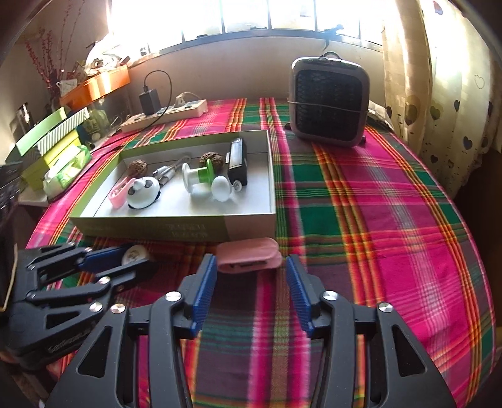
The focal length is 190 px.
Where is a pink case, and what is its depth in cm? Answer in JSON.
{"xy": [249, 256], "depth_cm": 13.1}
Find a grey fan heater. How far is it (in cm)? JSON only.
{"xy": [329, 100], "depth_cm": 21.5}
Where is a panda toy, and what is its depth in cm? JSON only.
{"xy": [144, 193], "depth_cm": 20.2}
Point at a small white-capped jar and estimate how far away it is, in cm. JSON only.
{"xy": [134, 255], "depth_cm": 14.1}
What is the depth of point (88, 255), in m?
0.116
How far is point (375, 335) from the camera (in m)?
0.053
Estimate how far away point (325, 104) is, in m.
0.221
